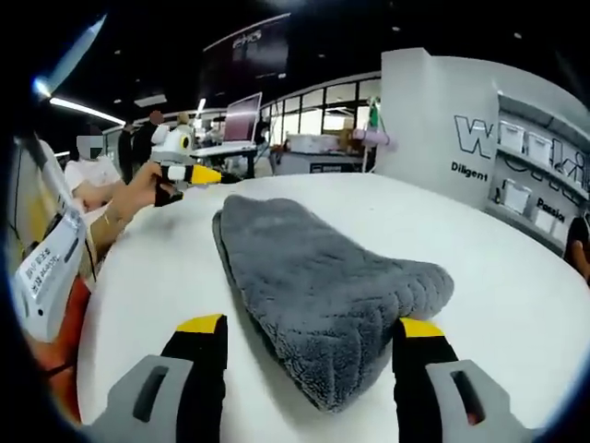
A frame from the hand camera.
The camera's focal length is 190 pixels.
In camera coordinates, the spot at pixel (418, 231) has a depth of 0.379 meters.
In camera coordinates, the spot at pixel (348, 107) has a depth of 3.501 meters.
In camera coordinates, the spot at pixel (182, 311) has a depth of 0.164 meters.
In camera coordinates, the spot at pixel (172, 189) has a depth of 0.306 meters.
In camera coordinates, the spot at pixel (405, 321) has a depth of 0.091 meters.
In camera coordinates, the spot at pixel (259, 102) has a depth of 0.671 meters.
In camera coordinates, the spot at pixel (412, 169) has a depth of 2.301 meters.
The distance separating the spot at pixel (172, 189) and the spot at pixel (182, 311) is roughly 0.250 meters.
